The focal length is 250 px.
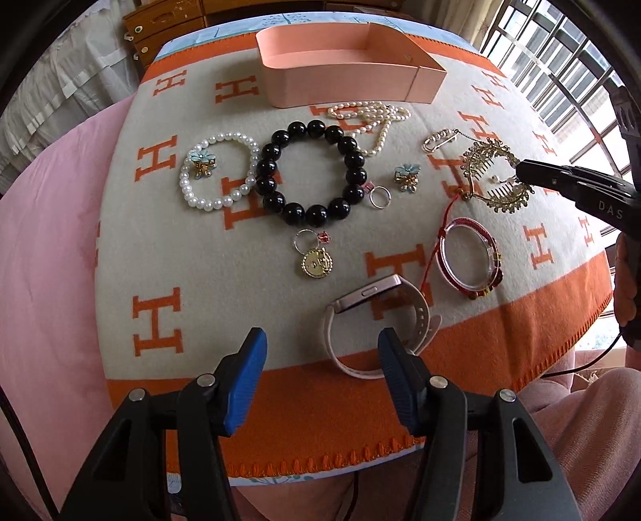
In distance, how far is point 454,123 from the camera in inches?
7.93

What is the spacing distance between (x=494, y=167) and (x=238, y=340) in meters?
0.282

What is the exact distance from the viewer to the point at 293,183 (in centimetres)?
17.1

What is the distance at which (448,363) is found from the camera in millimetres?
148

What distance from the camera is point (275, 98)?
0.179 metres

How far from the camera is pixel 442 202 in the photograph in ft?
0.576

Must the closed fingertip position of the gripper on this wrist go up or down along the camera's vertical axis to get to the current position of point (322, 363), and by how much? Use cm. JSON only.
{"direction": "down", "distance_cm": 2.2}

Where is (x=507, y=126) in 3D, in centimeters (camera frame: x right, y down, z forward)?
(25.5, -19.6, 21.5)

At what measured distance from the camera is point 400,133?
0.623 ft

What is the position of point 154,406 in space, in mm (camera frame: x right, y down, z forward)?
(-57, 47, 62)

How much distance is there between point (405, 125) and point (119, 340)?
30.8 cm

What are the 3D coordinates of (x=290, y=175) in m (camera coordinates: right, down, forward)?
(-0.021, -0.071, 0.173)

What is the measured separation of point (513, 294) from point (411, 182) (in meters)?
0.130

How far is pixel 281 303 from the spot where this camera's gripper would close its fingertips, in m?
0.035

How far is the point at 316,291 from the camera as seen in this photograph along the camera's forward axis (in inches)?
6.11

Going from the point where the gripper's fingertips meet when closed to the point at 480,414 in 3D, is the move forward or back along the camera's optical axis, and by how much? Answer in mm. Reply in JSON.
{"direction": "back", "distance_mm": 72}

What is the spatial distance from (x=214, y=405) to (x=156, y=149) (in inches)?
9.01

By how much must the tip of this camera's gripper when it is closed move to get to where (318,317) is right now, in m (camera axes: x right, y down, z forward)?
(0.000, -0.007, 0.021)

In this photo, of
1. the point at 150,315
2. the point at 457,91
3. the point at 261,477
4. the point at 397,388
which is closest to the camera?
the point at 397,388

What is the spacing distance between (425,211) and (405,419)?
15.1cm

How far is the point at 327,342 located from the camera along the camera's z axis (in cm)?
14.4

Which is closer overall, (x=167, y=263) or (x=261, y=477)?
(x=261, y=477)

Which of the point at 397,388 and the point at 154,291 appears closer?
the point at 397,388

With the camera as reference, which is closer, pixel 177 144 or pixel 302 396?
pixel 302 396

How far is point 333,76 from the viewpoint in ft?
0.534

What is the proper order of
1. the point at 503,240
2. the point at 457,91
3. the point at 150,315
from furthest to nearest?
1. the point at 457,91
2. the point at 503,240
3. the point at 150,315

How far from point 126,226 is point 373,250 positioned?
200 mm
